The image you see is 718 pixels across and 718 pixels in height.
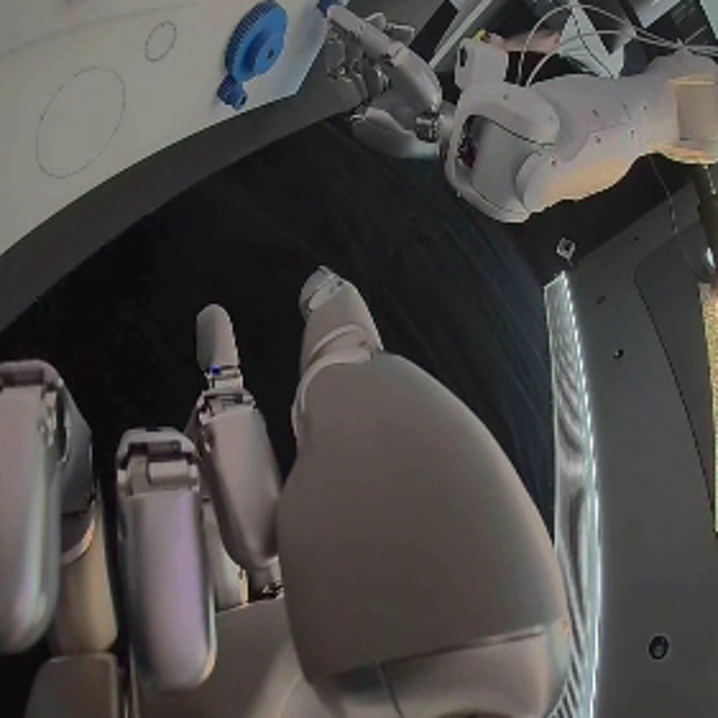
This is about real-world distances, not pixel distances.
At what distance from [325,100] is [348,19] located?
0.289 meters

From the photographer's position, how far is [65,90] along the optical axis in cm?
11.6

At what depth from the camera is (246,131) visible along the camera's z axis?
1.254 ft

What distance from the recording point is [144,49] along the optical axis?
0.148 m

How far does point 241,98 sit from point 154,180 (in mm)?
103

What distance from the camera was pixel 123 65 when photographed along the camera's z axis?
5.60 inches

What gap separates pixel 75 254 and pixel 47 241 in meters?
0.043

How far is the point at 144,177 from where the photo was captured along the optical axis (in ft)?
0.838

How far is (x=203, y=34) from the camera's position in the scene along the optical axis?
0.601 ft

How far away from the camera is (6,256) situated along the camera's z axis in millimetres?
145

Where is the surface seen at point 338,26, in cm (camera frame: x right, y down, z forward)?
(-1.0, -25.6, 27.9)

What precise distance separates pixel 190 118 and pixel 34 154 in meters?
0.147

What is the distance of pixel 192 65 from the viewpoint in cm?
19.7

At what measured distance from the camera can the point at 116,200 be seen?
9.33 inches

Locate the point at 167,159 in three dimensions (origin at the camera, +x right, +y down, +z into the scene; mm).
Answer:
(-172, -154, 271)

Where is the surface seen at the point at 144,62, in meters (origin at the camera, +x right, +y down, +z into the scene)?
(-0.122, -0.149, 0.155)
